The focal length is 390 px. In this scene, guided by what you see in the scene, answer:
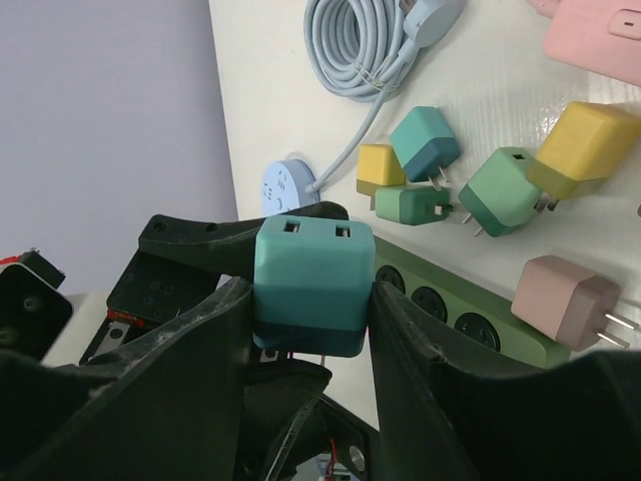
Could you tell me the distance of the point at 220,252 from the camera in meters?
0.207

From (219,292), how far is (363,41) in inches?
10.14

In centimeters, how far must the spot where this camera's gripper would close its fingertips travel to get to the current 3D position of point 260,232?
3.1

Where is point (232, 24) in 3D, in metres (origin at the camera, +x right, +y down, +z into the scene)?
(-0.133, -0.331, 0.607)

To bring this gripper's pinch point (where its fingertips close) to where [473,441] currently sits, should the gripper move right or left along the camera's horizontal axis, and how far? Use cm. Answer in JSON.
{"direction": "right", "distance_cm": 2.5}

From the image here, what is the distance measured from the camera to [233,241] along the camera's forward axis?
7.94 inches

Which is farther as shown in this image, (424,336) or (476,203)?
(476,203)

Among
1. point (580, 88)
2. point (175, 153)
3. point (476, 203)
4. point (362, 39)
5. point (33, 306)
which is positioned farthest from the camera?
point (175, 153)

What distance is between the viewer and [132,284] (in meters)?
0.209

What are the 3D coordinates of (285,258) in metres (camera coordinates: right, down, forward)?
(-0.010, 0.007, 0.129)

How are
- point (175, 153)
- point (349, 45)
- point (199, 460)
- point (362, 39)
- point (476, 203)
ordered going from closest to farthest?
point (199, 460) < point (476, 203) < point (362, 39) < point (349, 45) < point (175, 153)

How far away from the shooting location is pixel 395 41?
0.296m

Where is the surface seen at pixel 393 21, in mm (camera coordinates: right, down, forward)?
(56, -162, 293)

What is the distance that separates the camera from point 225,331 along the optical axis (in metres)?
0.099

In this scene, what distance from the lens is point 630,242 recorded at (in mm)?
212

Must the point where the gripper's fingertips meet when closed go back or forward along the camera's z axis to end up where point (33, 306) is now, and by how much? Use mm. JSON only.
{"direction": "forward", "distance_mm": 41}

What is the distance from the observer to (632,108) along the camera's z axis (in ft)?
0.664

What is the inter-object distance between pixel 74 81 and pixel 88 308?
57.8 cm

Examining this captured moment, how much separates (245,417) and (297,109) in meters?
0.405

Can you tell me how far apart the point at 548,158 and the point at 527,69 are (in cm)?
7.7

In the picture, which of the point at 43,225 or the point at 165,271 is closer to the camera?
the point at 165,271

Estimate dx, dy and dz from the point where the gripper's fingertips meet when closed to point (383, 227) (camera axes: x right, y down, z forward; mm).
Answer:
(66, -28, 235)

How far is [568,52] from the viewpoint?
0.199 metres

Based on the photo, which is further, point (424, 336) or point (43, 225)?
point (43, 225)

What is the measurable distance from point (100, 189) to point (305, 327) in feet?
2.097

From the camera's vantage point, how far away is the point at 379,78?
31.4 cm

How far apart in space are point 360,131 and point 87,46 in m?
0.547
